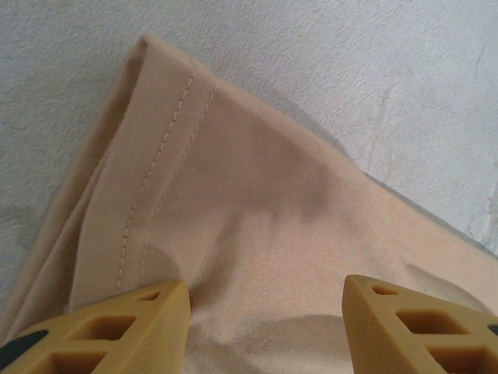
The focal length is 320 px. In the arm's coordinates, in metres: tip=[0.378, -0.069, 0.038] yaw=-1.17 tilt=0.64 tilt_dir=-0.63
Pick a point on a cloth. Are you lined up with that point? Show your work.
Cloth: at (247, 184)
Going straight down, the gripper lands at: (236, 269)
Offset right in the picture ≈ 0.004 m
Offset up in the picture ≈ 0.029 m
Picture right, in the arm's axes = (cos(yaw), sin(yaw)) = (cos(-1.17), sin(-1.17)) = (0.390, -0.921)
Picture up, in the arm's axes = (-sin(yaw), cos(yaw)) = (0.921, 0.390)
Move = offset right × picture right + offset up × picture up = 0.004 × (0.390, -0.921) + 0.029 × (0.921, 0.390) = (0.028, 0.008) m
Target = tip + move = (0.378, -0.069) + (0.028, 0.008) = (0.406, -0.061) m
Length of the move = √(0.028² + 0.008²) = 0.029 m
Lined up (within 0.02 m)? 0.029 ≥ 0.02, so no
